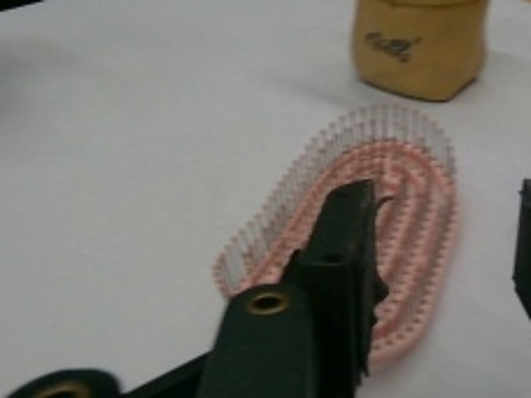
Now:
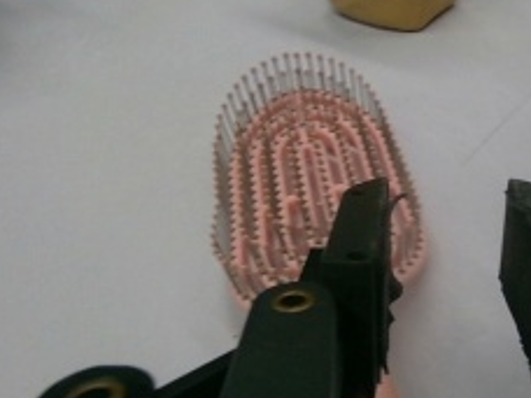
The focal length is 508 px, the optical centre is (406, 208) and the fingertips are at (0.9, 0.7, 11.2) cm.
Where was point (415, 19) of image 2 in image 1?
[444, 90]
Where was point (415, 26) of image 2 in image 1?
[443, 97]
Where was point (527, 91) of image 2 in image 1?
out of view
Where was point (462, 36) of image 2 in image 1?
[489, 108]
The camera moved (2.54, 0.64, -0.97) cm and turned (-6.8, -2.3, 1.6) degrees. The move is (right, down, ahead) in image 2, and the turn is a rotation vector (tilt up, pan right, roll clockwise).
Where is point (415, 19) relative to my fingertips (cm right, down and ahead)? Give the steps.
Same point in image 1: (444, 90)
Lens distortion: small
With the camera's turn undone = (444, 90) rotated by (6.8, 2.3, -1.6) degrees = (462, 22)
Shift in x = 462 - 415 = 47 px
Pixels from centre = 462 - 406 = 56 px
Depth = (focal length × move right - pixels from centre × move ahead) / shift = (508 × 2.54 - 56 × (-0.97)) / 47 = (1290.32 - (-54.32)) / 47 = 1344.64 / 47 = 28.6 cm
Right of the camera = (x - centre x) × depth / focal length = (415 - 406) × 28.6 / 508 = 0.5 cm
Down from the camera = (y - centre y) × depth / focal length = (19 - 208) × 28.6 / 508 = -10.6 cm
From the fingertips = (right, down, depth) - fingertips = (0.5, -10.6, 28.6) - (0.9, 0.7, 11.2) = (-0.4, -11.3, 17.4) cm
Between the fingers? no
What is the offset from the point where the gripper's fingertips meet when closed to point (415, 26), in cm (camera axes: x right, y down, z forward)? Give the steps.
Same point in image 1: (443, 97)
Lens distortion: small
With the camera's turn undone = (443, 97) rotated by (6.8, 2.3, -1.6) degrees = (461, 30)
Shift in x = 461 - 415 = 46 px
Pixels from centre = 461 - 406 = 55 px
Depth = (focal length × move right - pixels from centre × move ahead) / shift = (508 × 2.54 - 55 × (-0.97)) / 46 = (1290.32 - (-53.35)) / 46 = 1343.67 / 46 = 29.2 cm
Right of the camera = (x - centre x) × depth / focal length = (415 - 406) × 29.2 / 508 = 0.5 cm
Down from the camera = (y - centre y) × depth / focal length = (26 - 208) × 29.2 / 508 = -10.5 cm
From the fingertips = (right, down, depth) - fingertips = (0.5, -10.5, 29.2) - (0.9, 0.7, 11.2) = (-0.4, -11.2, 18.0) cm
Between the fingers? no
